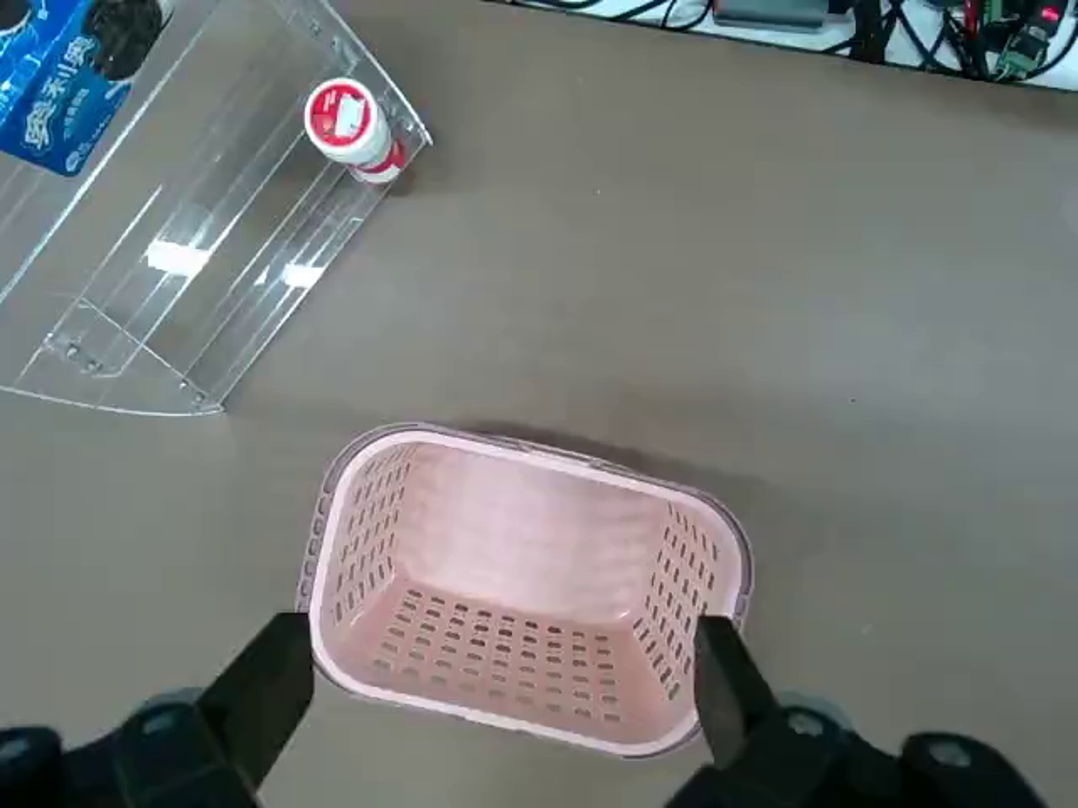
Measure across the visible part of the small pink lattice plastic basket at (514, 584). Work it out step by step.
Real span ≈ 19.2 cm
Opposite edges: (493, 724), (555, 450)
Span in the image = sqrt((555 - 493)^2 + (724 - 450)^2) = 281 px
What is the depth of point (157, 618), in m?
0.627
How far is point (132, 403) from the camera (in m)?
0.603
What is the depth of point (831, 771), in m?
0.086
